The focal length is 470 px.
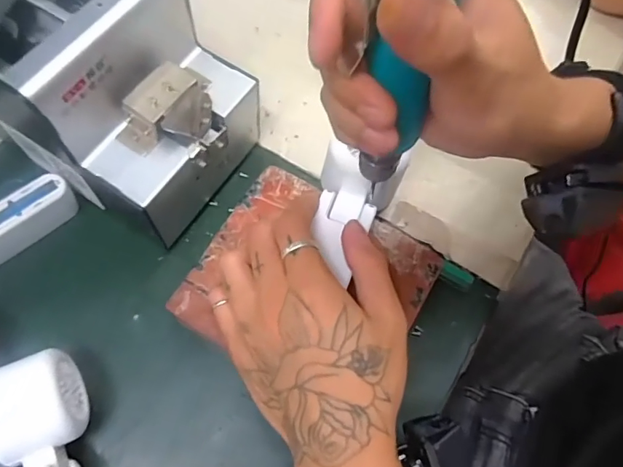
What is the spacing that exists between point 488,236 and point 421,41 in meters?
0.253

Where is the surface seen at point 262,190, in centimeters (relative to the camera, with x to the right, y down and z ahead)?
(-3.6, -3.2, 34.1)

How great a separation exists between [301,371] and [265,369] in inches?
0.99

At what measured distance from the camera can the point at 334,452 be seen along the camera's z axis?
242 millimetres

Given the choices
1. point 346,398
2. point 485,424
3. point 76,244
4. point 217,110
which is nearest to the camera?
point 346,398

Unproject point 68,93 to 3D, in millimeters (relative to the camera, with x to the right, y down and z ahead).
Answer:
(-136, -78, 255)

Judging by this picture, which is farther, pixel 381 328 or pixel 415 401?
pixel 415 401

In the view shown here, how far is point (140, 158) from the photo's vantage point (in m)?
0.299

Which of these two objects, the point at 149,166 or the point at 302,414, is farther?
the point at 149,166

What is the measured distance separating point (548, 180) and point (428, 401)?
16.4 cm

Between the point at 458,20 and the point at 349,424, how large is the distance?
191mm

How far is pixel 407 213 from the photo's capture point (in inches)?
15.16

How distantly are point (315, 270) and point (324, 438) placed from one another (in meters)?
0.086

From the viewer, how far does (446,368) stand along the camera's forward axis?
34.3 centimetres

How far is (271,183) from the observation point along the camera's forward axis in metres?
0.344

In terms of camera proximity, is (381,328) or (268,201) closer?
(381,328)

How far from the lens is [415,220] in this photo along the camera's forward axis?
38.4 centimetres

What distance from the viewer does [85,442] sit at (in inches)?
12.11

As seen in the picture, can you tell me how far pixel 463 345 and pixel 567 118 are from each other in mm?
181

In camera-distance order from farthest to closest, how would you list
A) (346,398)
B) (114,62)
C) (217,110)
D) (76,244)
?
(76,244), (217,110), (114,62), (346,398)

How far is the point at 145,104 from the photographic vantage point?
28.6 cm

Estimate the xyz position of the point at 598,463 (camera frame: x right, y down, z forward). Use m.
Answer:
(0.202, 0.162, 0.346)

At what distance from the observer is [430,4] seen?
153 millimetres
